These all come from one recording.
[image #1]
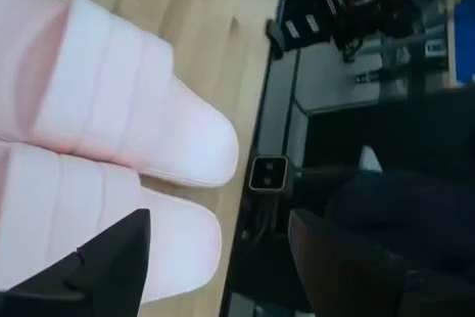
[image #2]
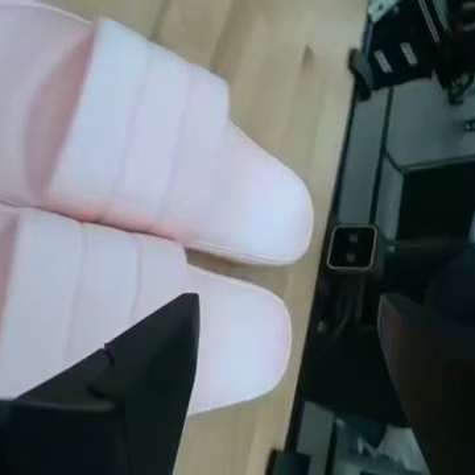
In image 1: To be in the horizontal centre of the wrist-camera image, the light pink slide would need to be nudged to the right.
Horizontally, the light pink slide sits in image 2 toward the left.
